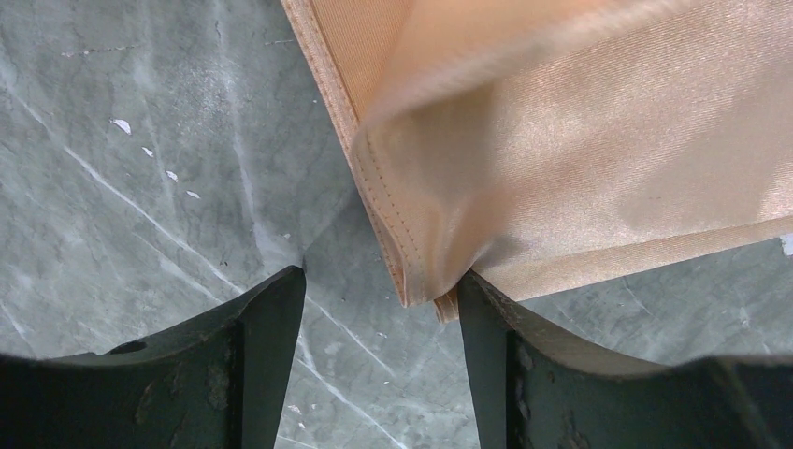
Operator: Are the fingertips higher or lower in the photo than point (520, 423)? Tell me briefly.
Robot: In the photo, the fingertips appear higher than point (520, 423).
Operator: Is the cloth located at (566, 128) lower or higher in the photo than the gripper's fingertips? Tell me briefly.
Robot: The cloth located at (566, 128) is higher in the photo.
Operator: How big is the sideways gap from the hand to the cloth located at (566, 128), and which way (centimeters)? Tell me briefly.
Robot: About 5.6 centimeters to the right, I think.
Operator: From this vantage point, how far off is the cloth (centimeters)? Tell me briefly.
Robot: Maybe 11.8 centimeters.
